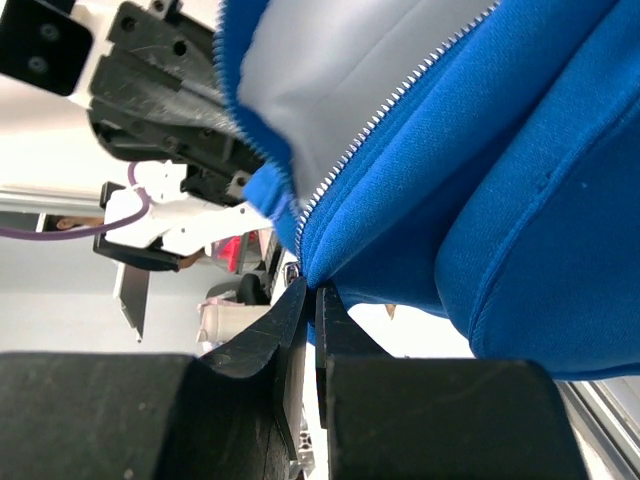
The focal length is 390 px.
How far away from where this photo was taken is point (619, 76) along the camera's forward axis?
107mm

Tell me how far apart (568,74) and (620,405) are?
0.228 metres

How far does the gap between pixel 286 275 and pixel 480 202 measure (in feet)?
2.575

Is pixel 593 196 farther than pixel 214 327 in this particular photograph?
No

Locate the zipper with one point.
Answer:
[398, 96]

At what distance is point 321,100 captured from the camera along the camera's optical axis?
0.145 metres

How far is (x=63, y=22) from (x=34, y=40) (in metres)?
0.017

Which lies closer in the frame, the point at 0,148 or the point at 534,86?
the point at 534,86

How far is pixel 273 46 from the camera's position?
145 mm

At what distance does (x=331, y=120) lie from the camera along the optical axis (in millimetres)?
146

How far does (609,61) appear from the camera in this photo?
0.353ft

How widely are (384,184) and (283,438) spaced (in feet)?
0.258

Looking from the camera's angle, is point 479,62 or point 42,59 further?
point 42,59

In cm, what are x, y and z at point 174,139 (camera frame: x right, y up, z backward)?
(-8.6, 5.5, -21.9)

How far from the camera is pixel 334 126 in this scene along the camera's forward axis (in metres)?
0.146

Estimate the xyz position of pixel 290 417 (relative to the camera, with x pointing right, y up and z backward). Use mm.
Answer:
(-8, -36, -77)

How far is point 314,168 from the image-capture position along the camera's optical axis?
151mm

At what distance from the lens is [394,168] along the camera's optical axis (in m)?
0.120
